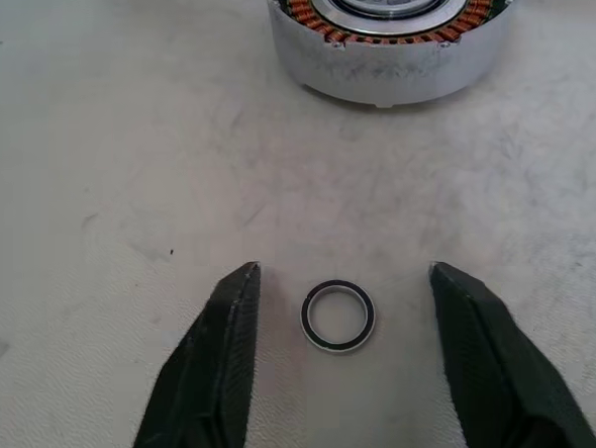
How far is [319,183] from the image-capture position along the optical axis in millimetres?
130

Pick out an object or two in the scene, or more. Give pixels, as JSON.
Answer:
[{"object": "tiny loose ring", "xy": [338, 318]}]

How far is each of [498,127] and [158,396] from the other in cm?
13.3

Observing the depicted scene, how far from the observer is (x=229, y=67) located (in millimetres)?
165

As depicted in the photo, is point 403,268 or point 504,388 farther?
point 403,268

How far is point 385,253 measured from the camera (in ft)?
0.38

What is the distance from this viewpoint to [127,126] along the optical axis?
150mm

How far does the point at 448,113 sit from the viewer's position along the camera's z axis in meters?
0.14

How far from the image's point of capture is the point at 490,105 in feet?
0.47

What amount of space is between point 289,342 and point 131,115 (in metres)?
0.11

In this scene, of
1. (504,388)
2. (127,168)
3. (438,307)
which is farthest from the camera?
(127,168)

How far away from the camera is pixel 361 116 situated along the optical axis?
5.71 inches

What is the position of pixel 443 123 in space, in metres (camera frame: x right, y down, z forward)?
(0.052, -0.036, 0.140)

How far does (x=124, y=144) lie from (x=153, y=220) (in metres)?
0.04

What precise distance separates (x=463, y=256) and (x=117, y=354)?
0.321 ft

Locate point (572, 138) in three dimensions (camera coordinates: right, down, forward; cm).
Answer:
(9.3, -2.9, 13.2)

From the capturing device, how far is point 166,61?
16.9cm
